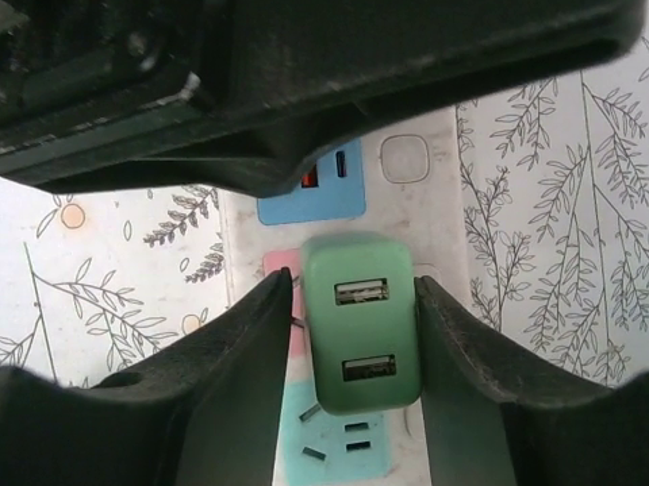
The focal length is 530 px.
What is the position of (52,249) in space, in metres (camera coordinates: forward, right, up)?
(0.192, -0.095, -0.002)

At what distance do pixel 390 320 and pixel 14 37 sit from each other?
3.60 inches

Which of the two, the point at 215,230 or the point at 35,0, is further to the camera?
the point at 215,230

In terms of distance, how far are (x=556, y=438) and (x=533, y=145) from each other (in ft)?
0.57

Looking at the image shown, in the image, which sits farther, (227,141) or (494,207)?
(494,207)

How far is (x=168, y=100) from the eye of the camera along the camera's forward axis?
0.07 meters

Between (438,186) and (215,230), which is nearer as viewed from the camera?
(438,186)

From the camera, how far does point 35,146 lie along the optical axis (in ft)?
0.27

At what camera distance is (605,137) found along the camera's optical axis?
0.20 meters

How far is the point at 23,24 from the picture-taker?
90 mm

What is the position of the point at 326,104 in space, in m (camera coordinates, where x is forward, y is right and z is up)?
(0.069, 0.000, 0.018)

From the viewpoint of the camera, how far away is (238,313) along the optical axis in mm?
111

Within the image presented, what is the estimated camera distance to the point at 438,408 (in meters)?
0.10

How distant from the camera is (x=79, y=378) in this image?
19.5 centimetres

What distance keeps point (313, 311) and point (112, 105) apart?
6.6cm

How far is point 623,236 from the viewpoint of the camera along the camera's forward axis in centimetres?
20.6

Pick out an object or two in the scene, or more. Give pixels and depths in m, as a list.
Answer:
- green plug (357, 328): 0.123 m

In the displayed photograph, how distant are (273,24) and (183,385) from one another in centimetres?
5.0
